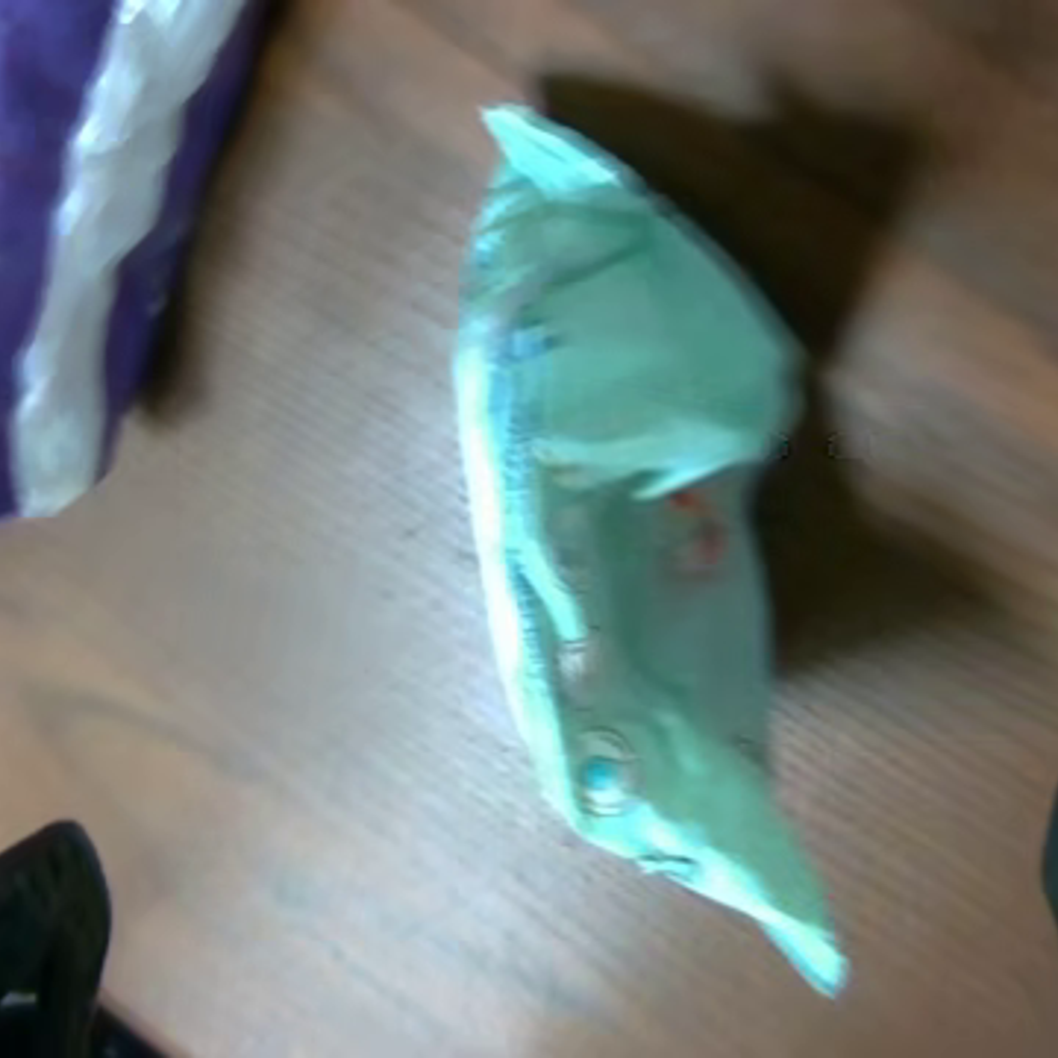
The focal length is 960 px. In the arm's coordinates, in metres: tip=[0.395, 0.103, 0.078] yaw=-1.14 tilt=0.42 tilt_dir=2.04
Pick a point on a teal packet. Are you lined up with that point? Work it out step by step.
Teal packet: pixel (627, 362)
Where the gripper would land: (719, 583)
Error right in the image ~ -0.011 m
Error up in the image ~ 0.038 m
Image right, in the arm's axes = (cos(yaw), sin(yaw)) = (cos(-1.14), sin(-1.14)) = (0.418, -0.909)
Image up, in the arm's axes = (-sin(yaw), cos(yaw)) = (0.909, 0.418)
Move = error right * image right + error up * image up = -0.011 * (0.418, -0.909) + 0.038 * (0.909, 0.418) = (0.030, 0.026) m
New position = tip + move = (0.395, 0.103) + (0.030, 0.026) = (0.425, 0.129) m
Distance to move = sqrt(0.030**2 + 0.026**2) = 0.040 m
Lined up (within 0.02 m)? 0.040 >= 0.02, so no
